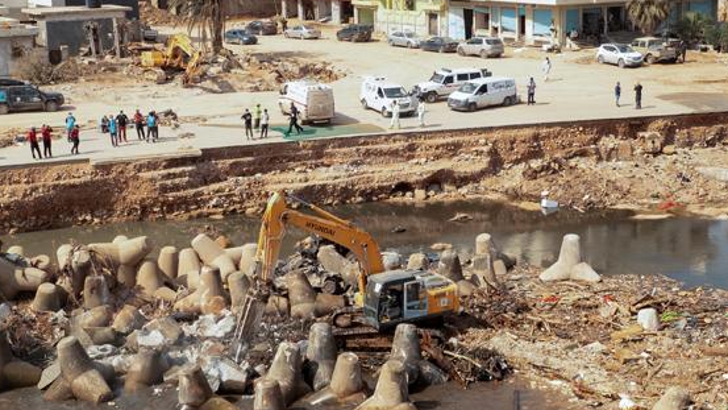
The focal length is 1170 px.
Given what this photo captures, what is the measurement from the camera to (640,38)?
52.3 metres

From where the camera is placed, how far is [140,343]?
2161 centimetres

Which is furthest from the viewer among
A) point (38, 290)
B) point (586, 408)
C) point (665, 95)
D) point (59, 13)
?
point (59, 13)

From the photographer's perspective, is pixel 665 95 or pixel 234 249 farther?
pixel 665 95

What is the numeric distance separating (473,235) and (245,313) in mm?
11270

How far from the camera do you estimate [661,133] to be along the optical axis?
1476 inches

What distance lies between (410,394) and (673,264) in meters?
10.9

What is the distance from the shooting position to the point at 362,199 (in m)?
34.3

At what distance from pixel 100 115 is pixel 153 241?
1001cm

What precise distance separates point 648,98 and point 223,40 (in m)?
22.7

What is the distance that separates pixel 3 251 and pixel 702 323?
16.2m

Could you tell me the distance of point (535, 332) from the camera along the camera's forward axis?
22.2 metres

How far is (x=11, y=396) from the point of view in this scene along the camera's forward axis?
20.4 metres

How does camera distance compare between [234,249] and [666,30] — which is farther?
[666,30]

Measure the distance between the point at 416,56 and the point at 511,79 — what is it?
44.5ft

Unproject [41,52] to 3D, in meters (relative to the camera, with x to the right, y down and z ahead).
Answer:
(-12.48, -5.91, 45.81)

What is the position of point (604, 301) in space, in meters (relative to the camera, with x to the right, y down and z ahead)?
(4.93, 1.97, 23.71)

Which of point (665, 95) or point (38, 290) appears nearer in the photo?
point (38, 290)

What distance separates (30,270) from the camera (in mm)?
24726

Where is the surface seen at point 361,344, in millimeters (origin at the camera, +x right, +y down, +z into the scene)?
(-44, 2565, 21407)

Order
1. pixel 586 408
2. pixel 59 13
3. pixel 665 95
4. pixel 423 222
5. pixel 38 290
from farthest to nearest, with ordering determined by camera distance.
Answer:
pixel 59 13, pixel 665 95, pixel 423 222, pixel 38 290, pixel 586 408

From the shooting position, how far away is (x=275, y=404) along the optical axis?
62.1ft

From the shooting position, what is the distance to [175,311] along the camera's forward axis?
2342 cm
